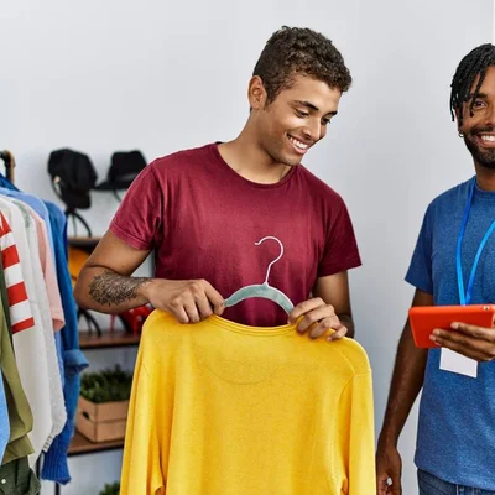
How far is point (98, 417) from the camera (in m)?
3.166
